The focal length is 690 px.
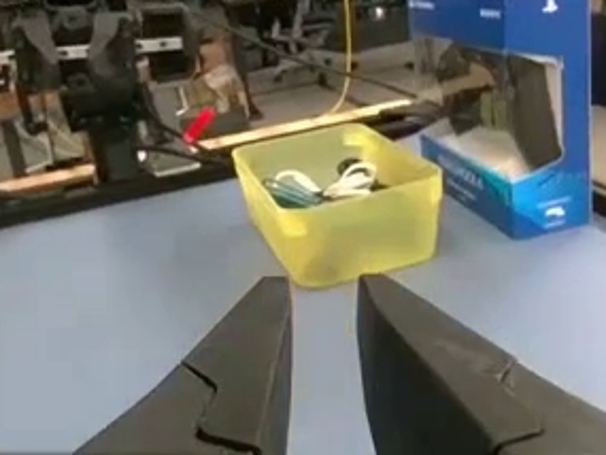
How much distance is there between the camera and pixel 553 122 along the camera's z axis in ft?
1.63

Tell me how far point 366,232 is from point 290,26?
3635 millimetres

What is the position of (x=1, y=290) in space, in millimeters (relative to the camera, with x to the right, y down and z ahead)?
(-251, 52, 563)

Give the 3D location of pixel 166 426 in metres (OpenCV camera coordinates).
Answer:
(-0.012, 0.018, 0.062)

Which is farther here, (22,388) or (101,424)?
(22,388)

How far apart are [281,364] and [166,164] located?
67.8cm

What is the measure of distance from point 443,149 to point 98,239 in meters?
0.32

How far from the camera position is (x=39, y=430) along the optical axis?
388 mm

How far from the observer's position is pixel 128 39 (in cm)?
54.9

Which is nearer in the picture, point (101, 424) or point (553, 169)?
point (101, 424)

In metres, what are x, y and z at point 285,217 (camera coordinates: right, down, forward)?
(-0.012, -0.007, 0.469)

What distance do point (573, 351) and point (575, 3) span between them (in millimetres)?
234

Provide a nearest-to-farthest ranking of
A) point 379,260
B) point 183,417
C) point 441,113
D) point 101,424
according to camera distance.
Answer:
point 183,417 < point 101,424 < point 379,260 < point 441,113

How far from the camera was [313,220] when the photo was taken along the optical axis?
0.47m

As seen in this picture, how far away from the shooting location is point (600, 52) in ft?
10.64

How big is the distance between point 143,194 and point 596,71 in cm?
309.0

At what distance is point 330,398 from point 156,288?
0.658ft

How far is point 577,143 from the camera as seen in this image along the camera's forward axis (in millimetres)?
502

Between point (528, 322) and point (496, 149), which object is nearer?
point (528, 322)

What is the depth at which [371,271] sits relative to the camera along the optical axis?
1.636 feet

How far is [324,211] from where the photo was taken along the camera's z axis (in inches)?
18.35

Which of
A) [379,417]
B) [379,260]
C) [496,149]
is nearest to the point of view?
[379,417]

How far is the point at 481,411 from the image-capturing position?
6.7 centimetres
